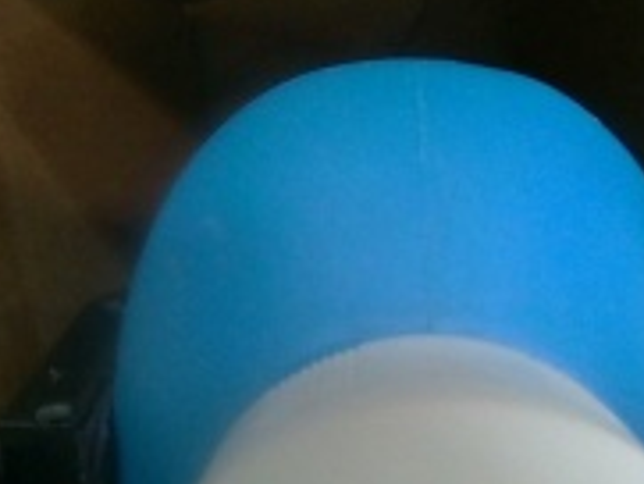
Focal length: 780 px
Prompt: Which is farther out, pixel (350, 37) or pixel (101, 33)?
Response: pixel (350, 37)

Prompt: the depth at pixel (115, 208), in cm?
Response: 12.5

Prompt: I want to know how far pixel (19, 204) is from the camera. Measure in cm.
Response: 10.1

Prompt: camera to pixel (115, 33) distance pls
Measure in cm.
Response: 15.4

Prompt: So how far away from us is pixel (204, 1) in this picture, in cm?
Response: 22.0

Prompt: Depth estimate for pixel (414, 208), please. Measure in cm.
Response: 6.9

